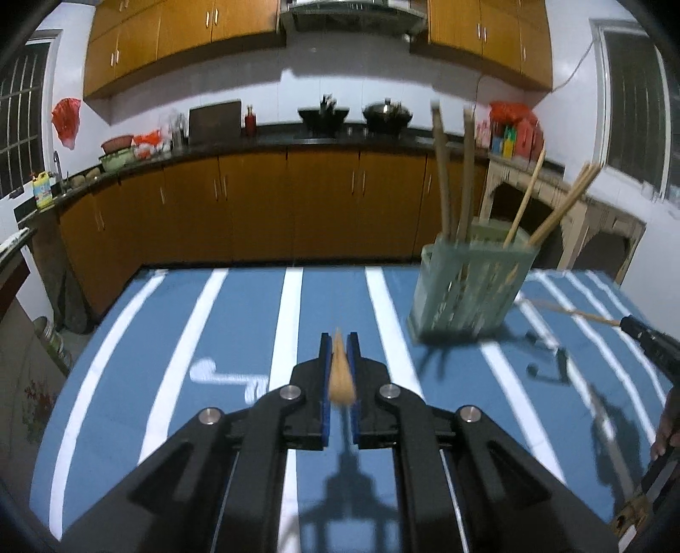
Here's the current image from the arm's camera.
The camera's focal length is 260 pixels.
Estimate depth: the pale green slotted utensil holder at (470, 289). Report lengths in feet.
Answer:
approx. 0.9 ft
Estimate depth: the surface at (152, 249). Report lengths in feet.
Answer:
approx. 4.8 ft
Estimate depth: the surface at (205, 268). Report lengths in feet.
Answer:
approx. 5.3 ft
Estimate depth: the surface at (326, 481). Report lengths in feet.
Answer:
approx. 0.6 ft
Estimate depth: the surface at (297, 180). Report lengths in feet.
Answer:
approx. 4.4 ft
Estimate depth: the surface at (423, 166). Report lengths in feet.
Answer:
approx. 4.3 ft
Please compute the straight-line distance between the pale green slotted utensil holder at (470, 289) and the surface at (389, 168). Report lengths in feet.
Answer:
approx. 4.1 ft
Estimate how far from the lens the surface at (529, 218) is. Report lengths in feet.
Answer:
approx. 4.6 ft
